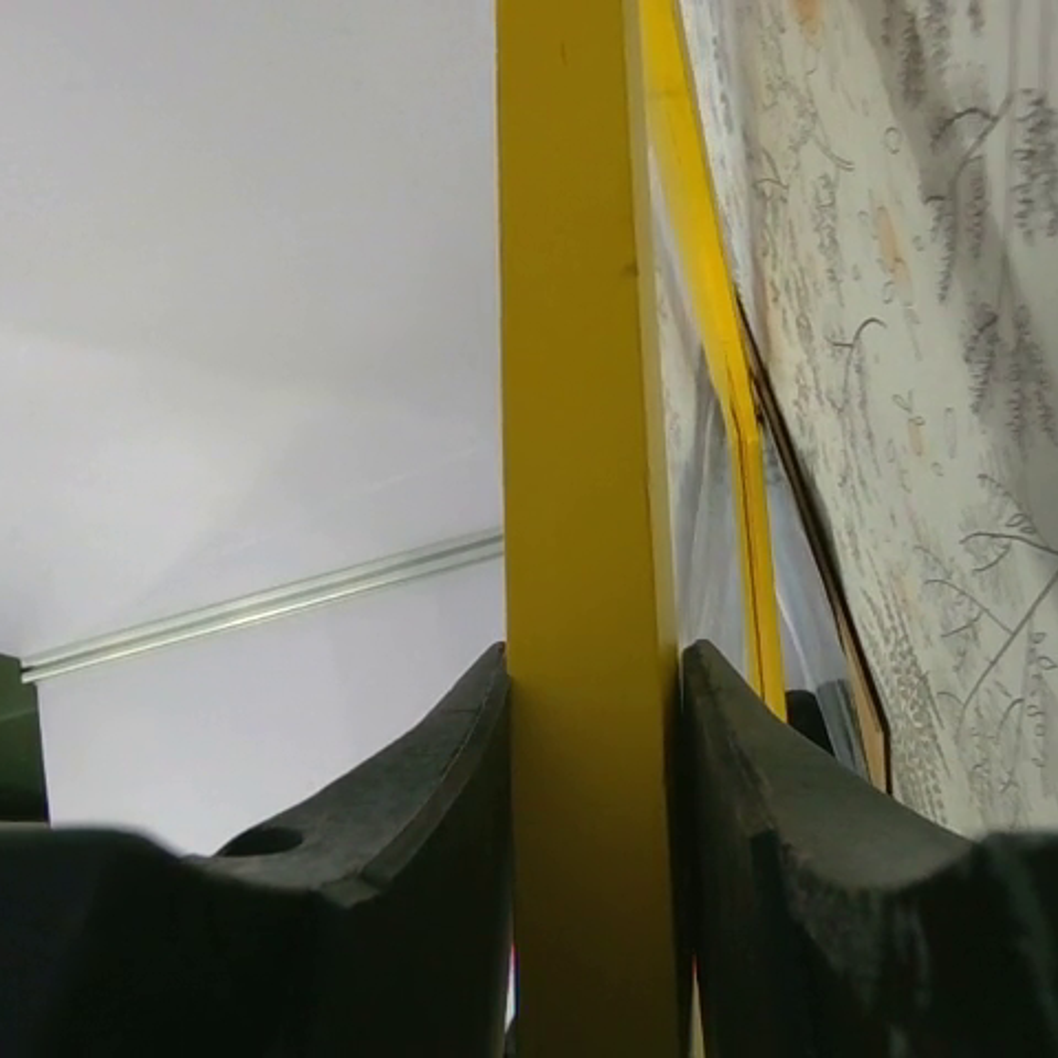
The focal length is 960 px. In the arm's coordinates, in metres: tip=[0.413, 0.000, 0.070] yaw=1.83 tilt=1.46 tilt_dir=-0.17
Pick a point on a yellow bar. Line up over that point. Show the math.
Yellow bar: pixel (583, 417)
Going straight down, the gripper lands at: (1034, 551)
Error right in the image ≈ -0.042 m
Error up in the image ≈ 0.013 m
Image right, in the arm's axes = (cos(yaw), sin(yaw)) = (cos(1.83), sin(1.83)) = (-0.256, 0.967)
Image up, in the arm's axes = (-sin(yaw), cos(yaw)) = (-0.967, -0.256)
Move = error right × image right + error up × image up = -0.042 × (-0.256, 0.967) + 0.013 × (-0.967, -0.256) = (-0.002, -0.044) m
New position = tip + move = (0.413, 0.000) + (-0.002, -0.044) = (0.411, -0.044) m
Distance to move = √((-0.002)² + (-0.044)²) = 0.044 m
Lined up already (within 0.02 m)? 0.044 ≥ 0.02, so no
